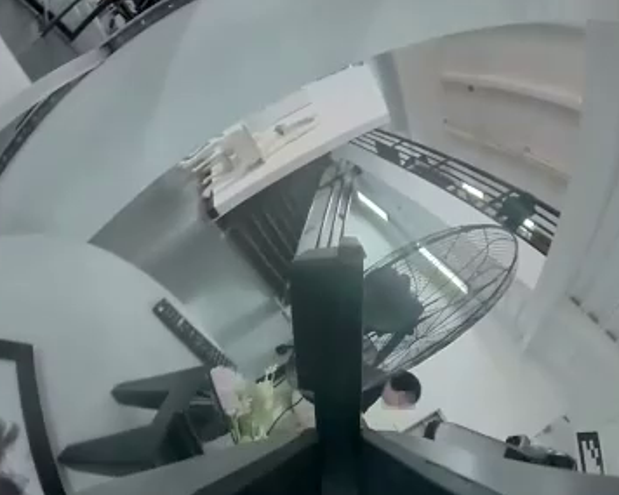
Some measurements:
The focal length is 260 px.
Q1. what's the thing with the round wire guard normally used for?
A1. It's a fan, used to move air and keep people cool.

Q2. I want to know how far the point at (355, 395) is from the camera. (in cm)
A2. 8.4 cm

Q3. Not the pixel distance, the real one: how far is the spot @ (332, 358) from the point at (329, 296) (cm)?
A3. 2.3 cm

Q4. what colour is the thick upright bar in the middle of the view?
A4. Black

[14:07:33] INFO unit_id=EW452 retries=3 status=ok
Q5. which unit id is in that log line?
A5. EW452

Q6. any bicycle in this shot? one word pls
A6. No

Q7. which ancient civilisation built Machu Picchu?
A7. The Inca built Machu Picchu in the 15th century.

